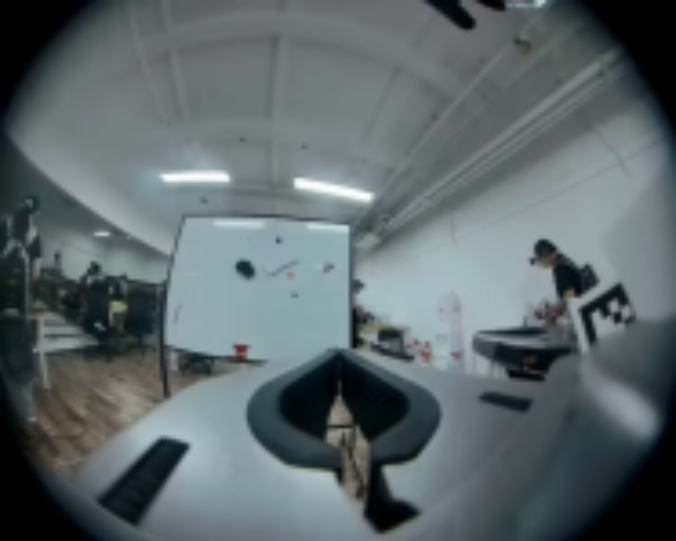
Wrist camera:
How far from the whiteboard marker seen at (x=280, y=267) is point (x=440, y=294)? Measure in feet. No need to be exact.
8 ft
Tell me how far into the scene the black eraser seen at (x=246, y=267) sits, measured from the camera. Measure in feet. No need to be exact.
3 ft
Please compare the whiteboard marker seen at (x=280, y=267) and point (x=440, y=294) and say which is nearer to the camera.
the whiteboard marker seen at (x=280, y=267)
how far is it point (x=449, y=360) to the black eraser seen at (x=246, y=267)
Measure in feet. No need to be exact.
8 ft
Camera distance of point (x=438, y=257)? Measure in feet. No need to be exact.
9 ft
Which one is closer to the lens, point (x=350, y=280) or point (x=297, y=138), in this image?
point (x=350, y=280)
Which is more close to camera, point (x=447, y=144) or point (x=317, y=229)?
point (x=317, y=229)
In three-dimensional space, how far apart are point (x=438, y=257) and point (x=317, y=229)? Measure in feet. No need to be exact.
8 ft
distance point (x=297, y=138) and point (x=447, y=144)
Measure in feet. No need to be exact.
8 ft
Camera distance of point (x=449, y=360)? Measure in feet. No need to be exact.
6 ft
